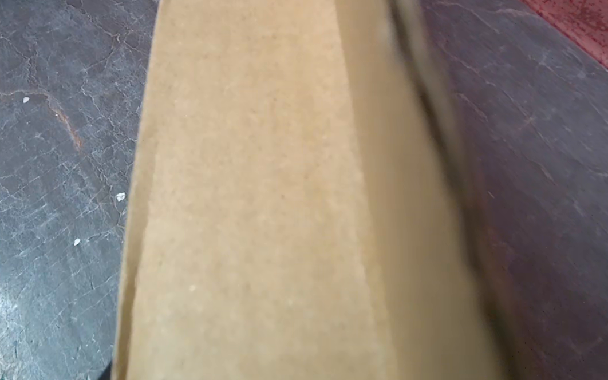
[INFO] the surface at (604, 317) → the surface at (573, 56) length: 26.1 cm
[INFO] the surface at (226, 360) → the surface at (306, 147) length: 4.3 cm
[INFO] the surface at (152, 370) → the surface at (543, 232) length: 34.4 cm
[INFO] the surface at (152, 370) depth (from camera): 6.7 cm
[INFO] shallower of the surface at (543, 232) and the surface at (573, 56): the surface at (543, 232)
[INFO] the surface at (226, 360) camera depth: 6.9 cm
[INFO] the surface at (604, 317) distance from lens: 31.7 cm
